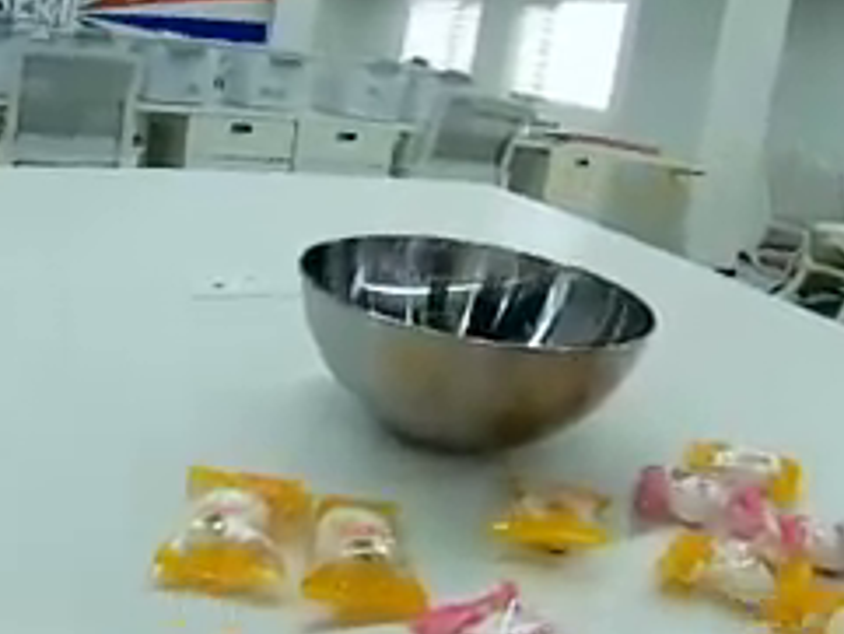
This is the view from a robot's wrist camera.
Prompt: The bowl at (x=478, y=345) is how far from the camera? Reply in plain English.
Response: 31.9 centimeters, roughly.

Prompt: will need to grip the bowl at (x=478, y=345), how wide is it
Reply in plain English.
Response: It measures about 15.5 centimeters.

